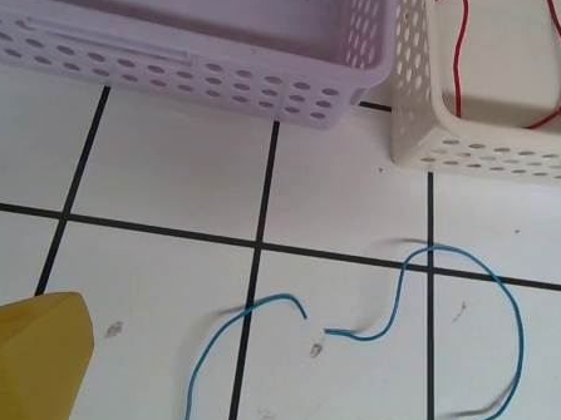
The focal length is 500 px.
[request] Is the white basket @ <493, 163> left or right of the robot hand? Return JSON.
[reply] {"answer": "right"}
[request] lateral offset of the lilac basket @ <305, 98> from the end effector's fingertips. In cm, please. Return JSON. Use signs: + is left.
[reply] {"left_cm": 1.4}
[request] Estimate the distance between the camera and the white basket @ <493, 163>. In cm, please. Return JSON.
[reply] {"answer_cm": 28.7}
